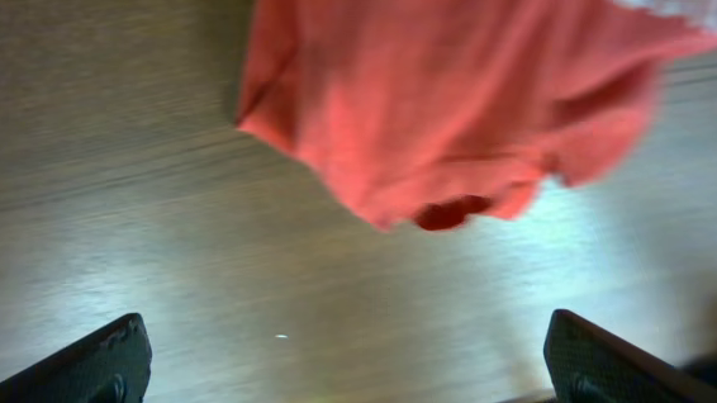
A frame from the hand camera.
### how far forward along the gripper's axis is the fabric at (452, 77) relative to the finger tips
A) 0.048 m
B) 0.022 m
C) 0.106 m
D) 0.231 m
C

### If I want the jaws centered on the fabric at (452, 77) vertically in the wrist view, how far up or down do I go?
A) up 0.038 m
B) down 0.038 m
A

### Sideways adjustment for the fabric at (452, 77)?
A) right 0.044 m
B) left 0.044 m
A

